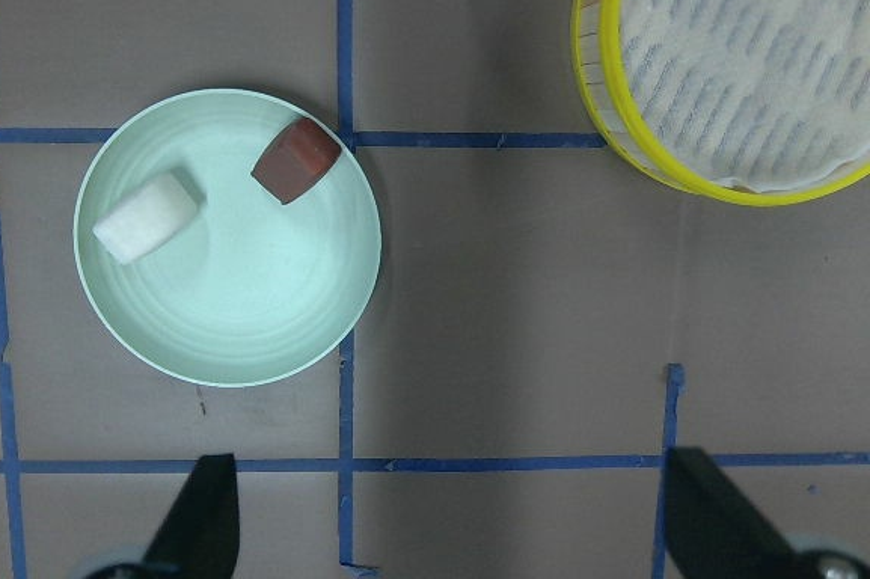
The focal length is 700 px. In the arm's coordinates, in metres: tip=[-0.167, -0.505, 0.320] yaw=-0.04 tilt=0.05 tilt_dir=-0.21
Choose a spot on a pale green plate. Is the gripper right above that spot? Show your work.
Pale green plate: pixel (229, 353)
Spot straight below the gripper: (391, 245)
Error right in the picture ≈ -0.113 m
Error up in the picture ≈ -0.071 m
Picture right, in the arm's axes = (cos(yaw), sin(yaw)) = (cos(-0.04), sin(-0.04)) = (0.999, -0.040)
Picture up, in the arm's axes = (-sin(yaw), cos(yaw)) = (0.040, 0.999)
Move = error right * picture right + error up * picture up = -0.113 * (0.999, -0.040) + (-0.071) * (0.040, 0.999) = (-0.116, -0.066) m
New position = tip + move = (-0.167, -0.505) + (-0.116, -0.066) = (-0.283, -0.571) m
Distance to move = sqrt((-0.116)^2 + (-0.066)^2) = 0.133 m
Lined up (within 0.02 m)? 0.133 >= 0.02, so no
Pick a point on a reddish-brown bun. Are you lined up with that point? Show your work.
Reddish-brown bun: pixel (297, 160)
Spot straight below the gripper: (391, 245)
Error right in the picture ≈ -0.057 m
Error up in the picture ≈ 0.063 m
Picture right, in the arm's axes = (cos(yaw), sin(yaw)) = (cos(-0.04), sin(-0.04)) = (0.999, -0.040)
Picture up, in the arm's axes = (-sin(yaw), cos(yaw)) = (0.040, 0.999)
Move = error right * picture right + error up * picture up = -0.057 * (0.999, -0.040) + 0.063 * (0.040, 0.999) = (-0.054, 0.065) m
New position = tip + move = (-0.167, -0.505) + (-0.054, 0.065) = (-0.221, -0.440) m
Distance to move = sqrt((-0.054)^2 + 0.065^2) = 0.085 m
Lined up (within 0.02 m)? 0.085 >= 0.02, so no
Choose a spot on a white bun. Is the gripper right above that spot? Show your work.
White bun: pixel (145, 217)
Spot straight below the gripper: (391, 245)
Error right in the picture ≈ -0.154 m
Error up in the picture ≈ 0.029 m
Picture right, in the arm's axes = (cos(yaw), sin(yaw)) = (cos(-0.04), sin(-0.04)) = (0.999, -0.040)
Picture up, in the arm's axes = (-sin(yaw), cos(yaw)) = (0.040, 0.999)
Move = error right * picture right + error up * picture up = -0.154 * (0.999, -0.040) + 0.029 * (0.040, 0.999) = (-0.153, 0.035) m
New position = tip + move = (-0.167, -0.505) + (-0.153, 0.035) = (-0.320, -0.470) m
Distance to move = sqrt((-0.153)^2 + 0.035^2) = 0.157 m
Lined up (within 0.02 m)? 0.157 >= 0.02, so no
